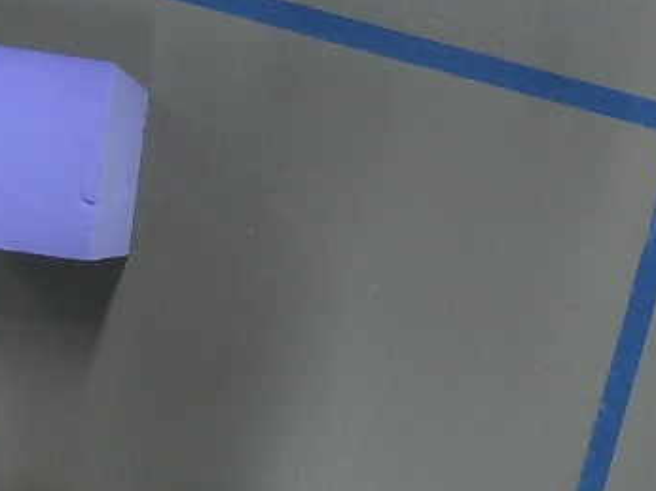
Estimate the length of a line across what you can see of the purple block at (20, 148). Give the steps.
True span ≈ 6.0 cm
Edges: (7, 250), (33, 52)
Span in the image = √((33 − 7)² + (250 − 52)²) = 200 px
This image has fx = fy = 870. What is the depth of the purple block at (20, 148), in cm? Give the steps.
Depth = focal length × true span ÷ span in the image = 870 × 6.0 ÷ 200 = 26.1 cm
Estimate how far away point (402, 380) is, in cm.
32.6
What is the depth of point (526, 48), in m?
0.324
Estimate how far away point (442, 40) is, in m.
0.323
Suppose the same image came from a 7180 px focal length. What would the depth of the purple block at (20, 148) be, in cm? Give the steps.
Depth = focal length × true span ÷ span in the image = 7180 × 6.0 ÷ 200 = 215.4 cm
